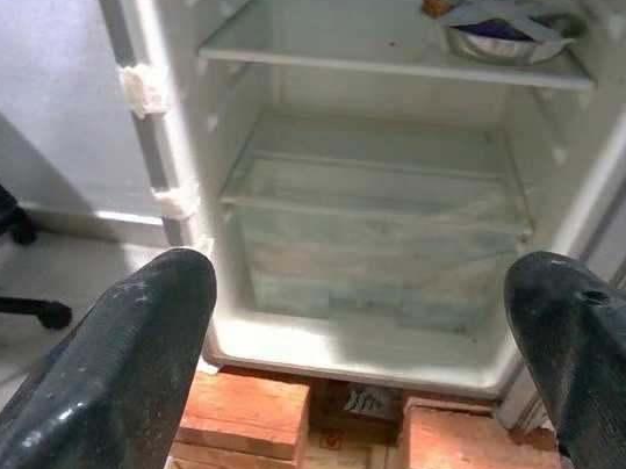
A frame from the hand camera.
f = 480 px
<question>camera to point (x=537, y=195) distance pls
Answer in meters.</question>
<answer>0.533 m</answer>
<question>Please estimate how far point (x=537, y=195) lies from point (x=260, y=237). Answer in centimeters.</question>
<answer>34.7 cm</answer>
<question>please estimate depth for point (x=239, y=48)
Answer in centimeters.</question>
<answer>46.7 cm</answer>
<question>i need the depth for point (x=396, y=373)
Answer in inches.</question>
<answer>25.6 in</answer>
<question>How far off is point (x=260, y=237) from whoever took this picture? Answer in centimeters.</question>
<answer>62.4 cm</answer>
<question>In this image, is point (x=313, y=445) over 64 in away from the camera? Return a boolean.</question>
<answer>false</answer>
